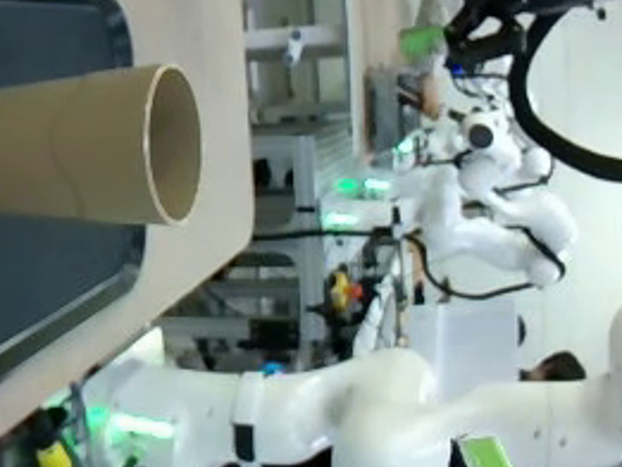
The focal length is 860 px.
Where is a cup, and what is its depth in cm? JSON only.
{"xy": [101, 146], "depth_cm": 42.2}
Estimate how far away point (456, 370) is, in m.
2.57
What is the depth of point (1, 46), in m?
0.59
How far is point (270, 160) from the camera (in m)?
2.70
